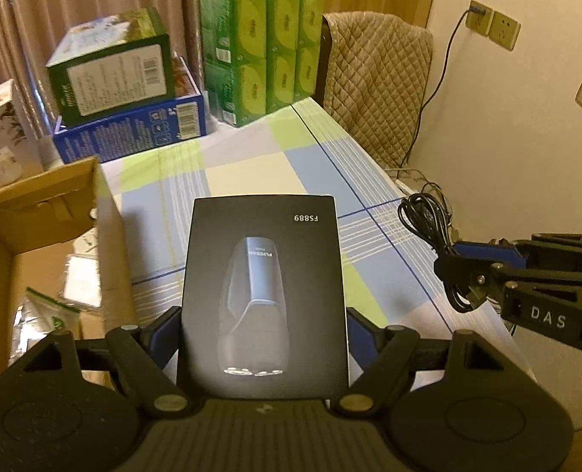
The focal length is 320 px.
(1) Next: depth of the green packs at (264, 52) minus depth of the open cardboard box at (21, 238).
Solution: About 0.169 m
(2) What is the depth value of the black box at (264, 289)?
Solution: About 0.137 m
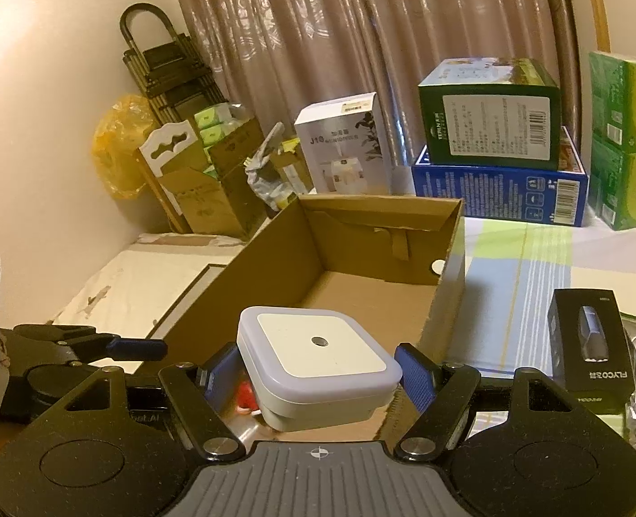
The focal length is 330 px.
(3) Next: depth of pixel (274, 139) minus depth of the checked worktop at (522, 263).
Solution: About 0.812 m
(4) What is the depth value of pixel (490, 173)?
Solution: About 0.434 m
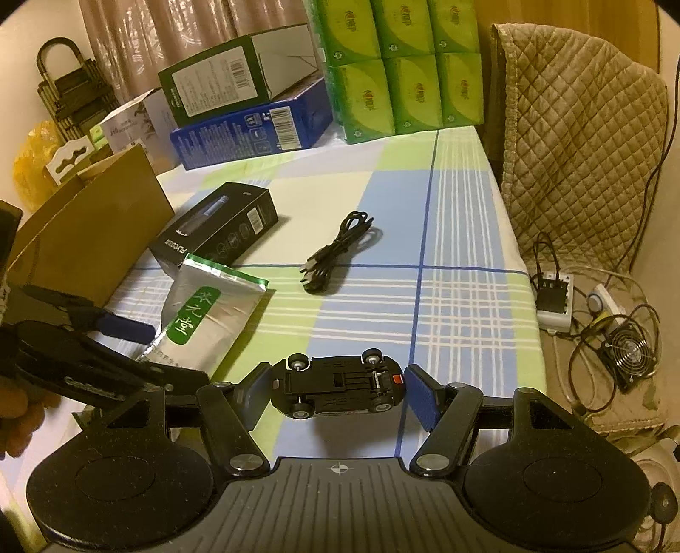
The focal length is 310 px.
(5) What is the depth value of the upturned black toy car at (340, 389)?
Solution: About 0.131 m
